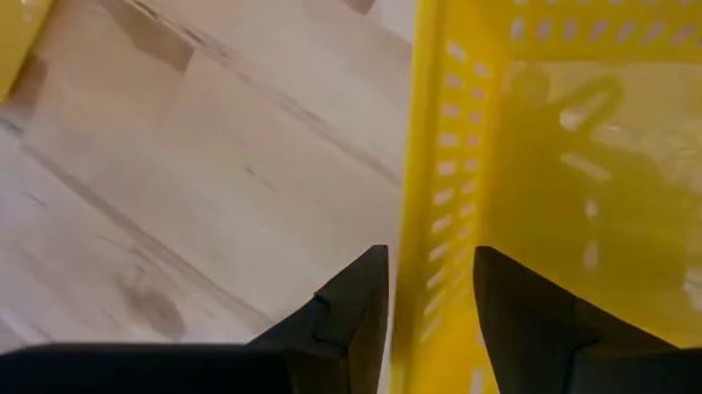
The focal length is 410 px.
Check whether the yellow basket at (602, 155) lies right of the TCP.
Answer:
yes
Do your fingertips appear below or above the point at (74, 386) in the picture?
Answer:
above
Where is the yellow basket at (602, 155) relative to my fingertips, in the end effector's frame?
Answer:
right 0.051 meters, then up 0.025 meters, then forward 0.024 meters
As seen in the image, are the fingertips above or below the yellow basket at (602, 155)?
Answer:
below
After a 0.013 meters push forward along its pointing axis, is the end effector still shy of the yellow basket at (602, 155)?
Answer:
yes
